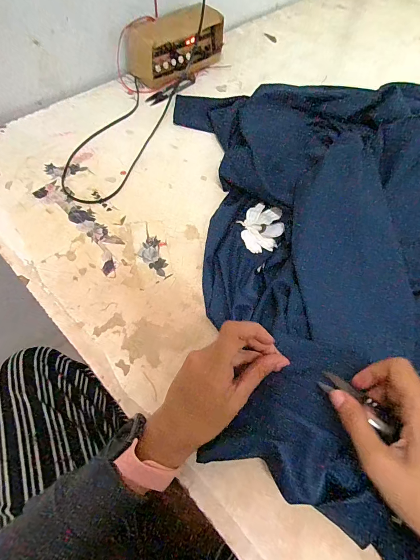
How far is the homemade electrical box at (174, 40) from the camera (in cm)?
61.6
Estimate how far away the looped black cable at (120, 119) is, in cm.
54.8
